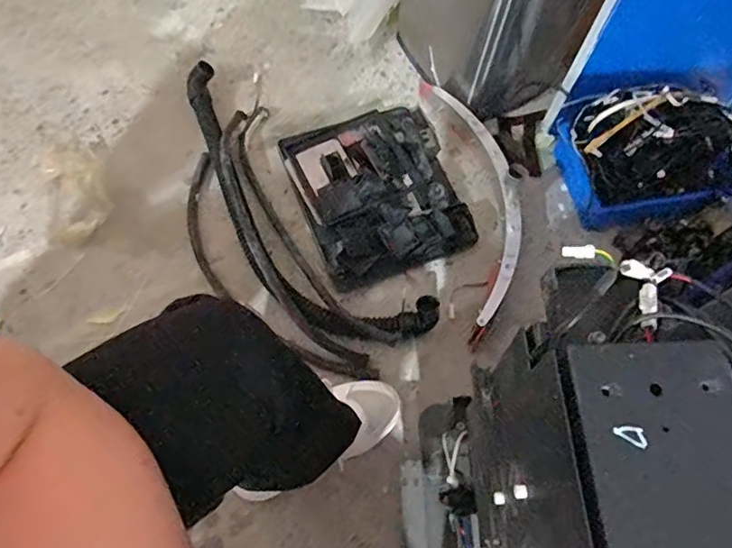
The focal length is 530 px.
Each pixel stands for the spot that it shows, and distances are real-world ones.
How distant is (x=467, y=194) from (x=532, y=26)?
0.32 meters

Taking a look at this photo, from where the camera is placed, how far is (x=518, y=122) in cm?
110.2

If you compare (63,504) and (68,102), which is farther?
(68,102)

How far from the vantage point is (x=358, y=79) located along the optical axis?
113.5 centimetres

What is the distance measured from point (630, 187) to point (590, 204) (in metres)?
0.07

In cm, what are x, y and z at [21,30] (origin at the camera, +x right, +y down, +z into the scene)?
(-73.2, -51.9, 115.9)

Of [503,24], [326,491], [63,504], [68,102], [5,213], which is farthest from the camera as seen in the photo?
[68,102]

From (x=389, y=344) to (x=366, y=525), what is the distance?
275mm

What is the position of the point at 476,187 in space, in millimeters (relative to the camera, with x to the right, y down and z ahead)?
(214, -167, 1029)

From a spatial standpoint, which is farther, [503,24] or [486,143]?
[486,143]

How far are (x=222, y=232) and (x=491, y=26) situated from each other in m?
0.59

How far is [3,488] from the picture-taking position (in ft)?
0.90

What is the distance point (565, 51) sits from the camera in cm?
102.8

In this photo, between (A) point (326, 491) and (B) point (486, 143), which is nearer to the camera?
(A) point (326, 491)

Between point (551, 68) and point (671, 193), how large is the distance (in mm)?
339

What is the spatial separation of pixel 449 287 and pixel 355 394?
26.2 cm

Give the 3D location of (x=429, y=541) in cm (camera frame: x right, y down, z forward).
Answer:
(7.6, 31.8, 63.2)

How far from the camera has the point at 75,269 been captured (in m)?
0.94

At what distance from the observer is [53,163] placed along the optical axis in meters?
1.02

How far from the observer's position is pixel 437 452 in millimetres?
602

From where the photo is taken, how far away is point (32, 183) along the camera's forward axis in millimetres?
995

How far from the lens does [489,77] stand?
99.8cm

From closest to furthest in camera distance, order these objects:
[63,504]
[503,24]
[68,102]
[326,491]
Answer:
[63,504] < [326,491] < [503,24] < [68,102]
